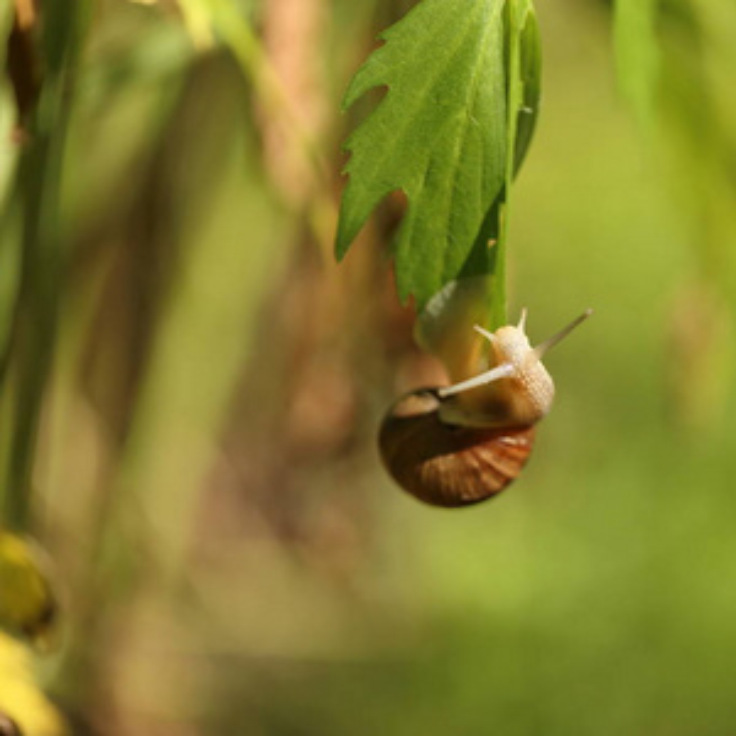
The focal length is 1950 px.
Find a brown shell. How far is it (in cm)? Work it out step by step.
Pixel: (450, 452)
Opposite edges: (381, 435), (521, 469)
Apparent span = sqrt((521 - 381)^2 + (469 - 435)^2) = 144 px
True span: about 1.8 cm
Distance from the camera = focal length * true span / apparent span = 1950 * 1.8 / 144 = 24.4 cm
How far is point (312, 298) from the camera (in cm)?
32.4
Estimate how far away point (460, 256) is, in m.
0.21
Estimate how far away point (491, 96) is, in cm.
20.3
